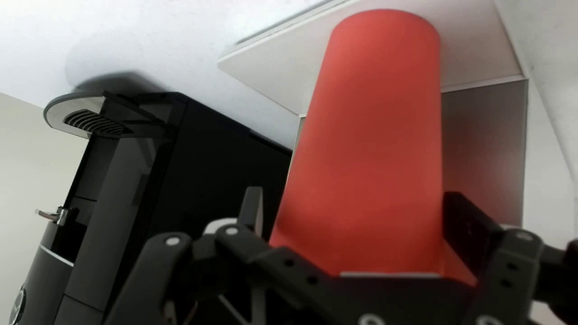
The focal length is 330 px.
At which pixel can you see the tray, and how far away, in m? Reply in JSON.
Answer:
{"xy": [271, 67], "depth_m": 0.231}

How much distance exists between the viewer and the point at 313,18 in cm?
17.8

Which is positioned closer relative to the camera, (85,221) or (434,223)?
(434,223)

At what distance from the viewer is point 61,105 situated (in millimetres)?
385

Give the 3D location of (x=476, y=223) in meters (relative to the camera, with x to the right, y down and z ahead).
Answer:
(0.073, 0.023, 0.130)

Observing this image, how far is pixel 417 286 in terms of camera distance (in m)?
0.09

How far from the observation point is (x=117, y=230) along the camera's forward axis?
342 mm

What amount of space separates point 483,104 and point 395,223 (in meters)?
0.12

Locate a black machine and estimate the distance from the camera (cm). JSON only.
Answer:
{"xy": [194, 158], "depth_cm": 38.2}

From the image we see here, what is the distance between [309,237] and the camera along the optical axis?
129 millimetres

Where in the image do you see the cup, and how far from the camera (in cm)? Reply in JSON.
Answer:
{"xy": [375, 136], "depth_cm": 13.8}

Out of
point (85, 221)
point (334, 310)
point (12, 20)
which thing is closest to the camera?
point (334, 310)

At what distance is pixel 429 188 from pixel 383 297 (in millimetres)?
64

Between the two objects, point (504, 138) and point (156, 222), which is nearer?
point (504, 138)

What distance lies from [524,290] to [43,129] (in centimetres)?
97.6

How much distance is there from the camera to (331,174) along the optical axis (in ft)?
0.45

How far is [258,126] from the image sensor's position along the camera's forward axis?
42.7 cm

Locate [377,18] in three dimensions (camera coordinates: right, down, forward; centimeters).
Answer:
(4.2, -7.1, 16.1)

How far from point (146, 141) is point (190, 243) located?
0.30 m

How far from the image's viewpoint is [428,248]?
0.13 metres
